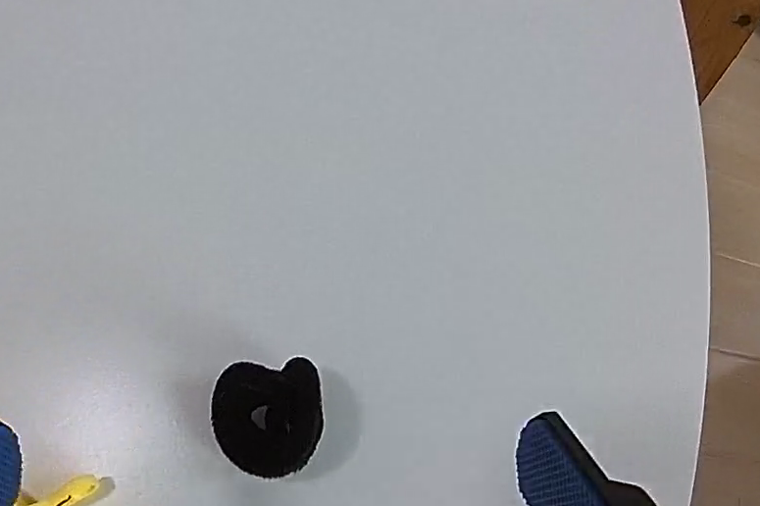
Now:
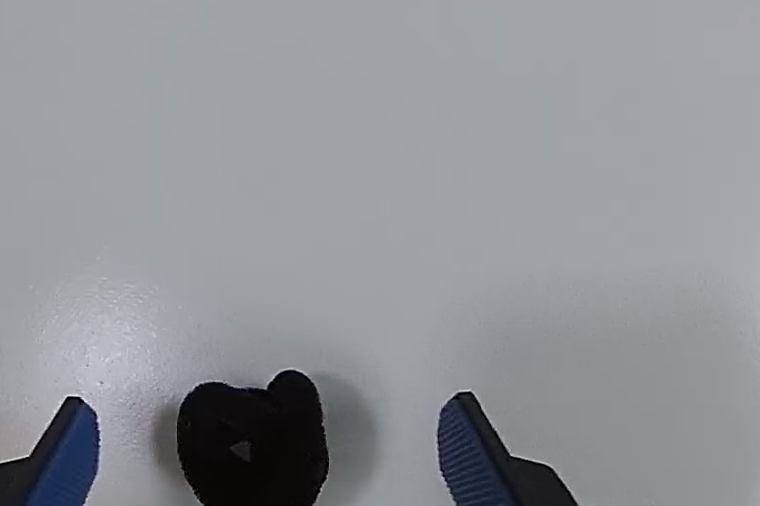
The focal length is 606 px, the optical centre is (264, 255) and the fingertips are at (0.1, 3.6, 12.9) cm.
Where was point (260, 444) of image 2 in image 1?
[274, 411]
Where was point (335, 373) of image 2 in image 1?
[331, 368]
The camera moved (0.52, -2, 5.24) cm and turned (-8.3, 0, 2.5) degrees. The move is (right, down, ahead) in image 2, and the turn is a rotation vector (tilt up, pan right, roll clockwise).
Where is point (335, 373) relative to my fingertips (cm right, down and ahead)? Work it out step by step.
Same point in image 1: (331, 368)
Lens distortion: small
Corrected for the turn = (331, 368) rotated by (8.3, 0, -2.5) degrees = (333, 276)
Parallax in y = 276 - 373 = -97 px
Pixels from centre = 276 - 255 = 21 px
Depth = (focal length * move down - pixels from centre * move ahead) / parallax = (606 * (-2) - 21 * 5.24) / (-97) = (-1212 - 110.04) / (-97) = -1322.04 / (-97) = 13.6 cm
Right of the camera = (x - centre x) * depth / focal length = (335 - 264) * 13.6 / 606 = 1.6 cm
Down from the camera = (y - centre y) * depth / focal length = (373 - 255) * 13.6 / 606 = 2.6 cm
From the fingertips = (right, down, depth) - fingertips = (1.6, 2.6, 13.6) - (0.1, 3.6, 12.9) = (1.5, -1.0, 0.7) cm
If I closed now, would that point be between the fingertips? maybe
